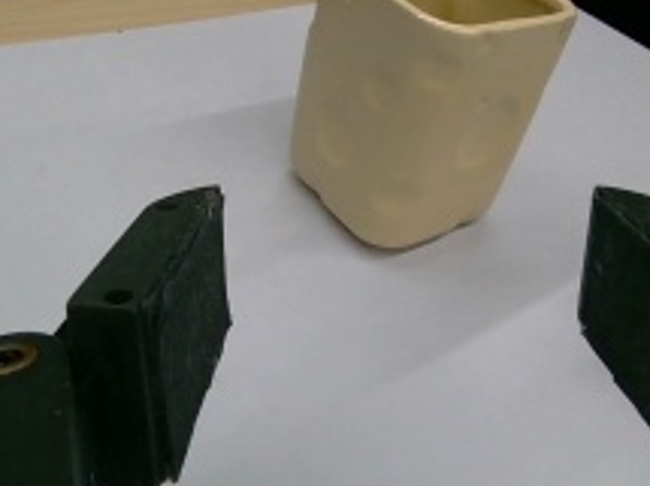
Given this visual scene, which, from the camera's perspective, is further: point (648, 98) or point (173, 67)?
point (648, 98)

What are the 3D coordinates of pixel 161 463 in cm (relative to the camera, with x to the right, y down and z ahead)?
(-2.0, 2.7, 8.1)

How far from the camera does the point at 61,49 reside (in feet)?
1.221

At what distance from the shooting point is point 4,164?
0.295 meters

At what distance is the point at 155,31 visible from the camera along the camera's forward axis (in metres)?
0.405

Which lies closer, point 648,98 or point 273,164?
point 273,164

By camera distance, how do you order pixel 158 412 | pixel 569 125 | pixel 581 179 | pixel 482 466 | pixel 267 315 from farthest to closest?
pixel 569 125 > pixel 581 179 > pixel 267 315 > pixel 482 466 > pixel 158 412

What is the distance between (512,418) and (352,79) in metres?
0.141

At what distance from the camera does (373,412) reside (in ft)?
0.758

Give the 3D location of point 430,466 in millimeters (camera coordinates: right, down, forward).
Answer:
(36, 75, 219)

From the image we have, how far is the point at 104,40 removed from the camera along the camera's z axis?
38.6 centimetres

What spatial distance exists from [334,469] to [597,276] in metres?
0.141

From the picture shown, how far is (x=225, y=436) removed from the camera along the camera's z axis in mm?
216

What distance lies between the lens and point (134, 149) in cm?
31.7

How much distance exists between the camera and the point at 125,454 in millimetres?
79

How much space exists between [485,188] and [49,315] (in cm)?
18.4

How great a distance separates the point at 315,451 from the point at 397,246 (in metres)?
0.102

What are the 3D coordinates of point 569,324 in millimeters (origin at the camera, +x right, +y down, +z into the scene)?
(106, 35, 278)

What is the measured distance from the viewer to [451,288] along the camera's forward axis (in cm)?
28.3

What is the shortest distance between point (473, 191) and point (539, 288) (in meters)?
0.054

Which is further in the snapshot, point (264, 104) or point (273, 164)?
point (264, 104)

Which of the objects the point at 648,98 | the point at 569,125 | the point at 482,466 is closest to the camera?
the point at 482,466

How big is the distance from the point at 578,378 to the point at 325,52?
165mm
